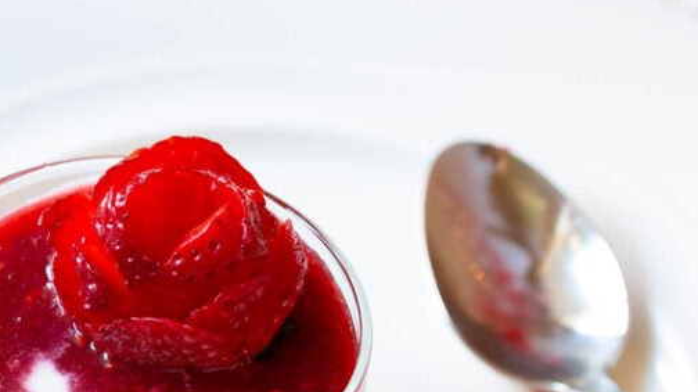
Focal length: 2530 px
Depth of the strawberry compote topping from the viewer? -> 43.1 cm
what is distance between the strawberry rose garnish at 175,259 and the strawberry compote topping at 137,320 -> 1.2 cm
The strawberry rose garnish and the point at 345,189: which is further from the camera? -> the point at 345,189
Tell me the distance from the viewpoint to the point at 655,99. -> 57.5 cm
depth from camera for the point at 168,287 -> 43.4 cm
